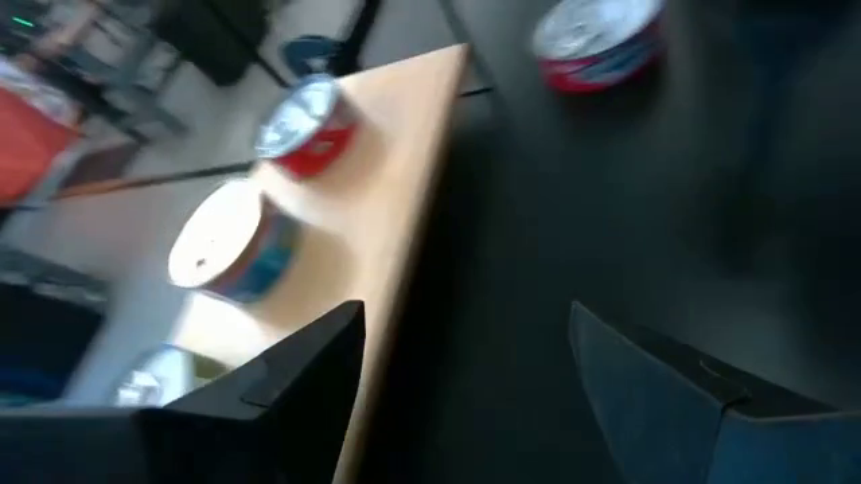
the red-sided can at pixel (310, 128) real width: 72mm
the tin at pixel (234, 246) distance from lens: 281mm
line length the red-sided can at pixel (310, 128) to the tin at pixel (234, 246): 106mm
